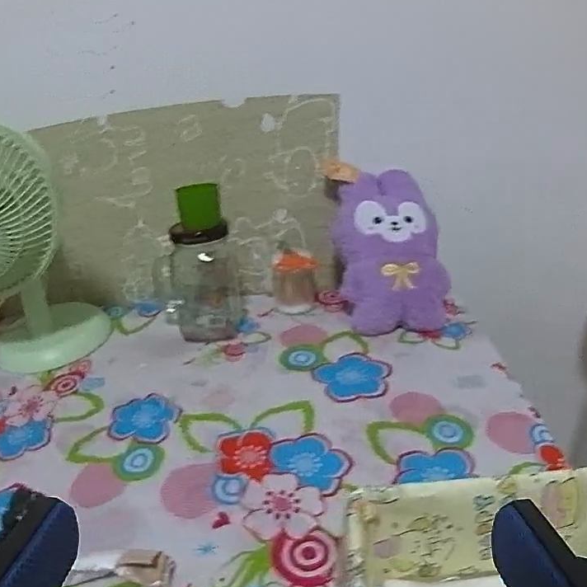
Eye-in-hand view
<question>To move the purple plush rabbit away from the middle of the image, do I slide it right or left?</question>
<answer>Right</answer>
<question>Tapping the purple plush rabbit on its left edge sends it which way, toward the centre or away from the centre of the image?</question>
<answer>Away from the centre</answer>
